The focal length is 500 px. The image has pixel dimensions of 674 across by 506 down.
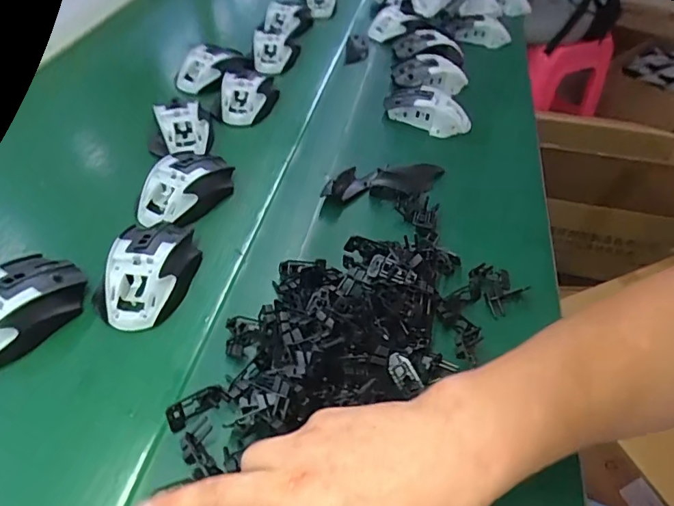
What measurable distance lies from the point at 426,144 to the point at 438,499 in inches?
19.01

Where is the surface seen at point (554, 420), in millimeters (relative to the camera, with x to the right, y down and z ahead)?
(118, 91, 270)

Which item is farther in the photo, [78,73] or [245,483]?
[78,73]

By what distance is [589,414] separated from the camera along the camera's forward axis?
0.952 ft

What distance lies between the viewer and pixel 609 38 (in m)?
1.194

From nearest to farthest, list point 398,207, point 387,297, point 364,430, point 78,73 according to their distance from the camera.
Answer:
point 364,430, point 387,297, point 398,207, point 78,73

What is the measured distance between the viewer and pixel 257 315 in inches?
15.92

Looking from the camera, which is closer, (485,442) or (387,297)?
(485,442)

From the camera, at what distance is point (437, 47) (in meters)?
0.691

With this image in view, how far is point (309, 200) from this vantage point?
565 mm

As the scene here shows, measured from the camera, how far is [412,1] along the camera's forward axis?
89.1 cm

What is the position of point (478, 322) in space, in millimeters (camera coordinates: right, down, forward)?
(125, 62, 440)

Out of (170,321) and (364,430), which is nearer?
(364,430)

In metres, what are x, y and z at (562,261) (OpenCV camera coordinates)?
(0.495, 0.019, 1.086)

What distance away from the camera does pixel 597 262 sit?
1069 mm

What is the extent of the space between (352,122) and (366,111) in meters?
0.023

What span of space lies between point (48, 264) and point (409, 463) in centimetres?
35.4

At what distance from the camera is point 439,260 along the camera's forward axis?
472mm

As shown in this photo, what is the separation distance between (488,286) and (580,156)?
50.5cm

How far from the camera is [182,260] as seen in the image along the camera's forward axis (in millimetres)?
443

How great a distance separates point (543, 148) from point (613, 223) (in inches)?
11.94

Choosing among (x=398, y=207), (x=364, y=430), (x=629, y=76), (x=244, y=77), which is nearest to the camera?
(x=364, y=430)

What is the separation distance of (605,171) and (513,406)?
74.7 cm
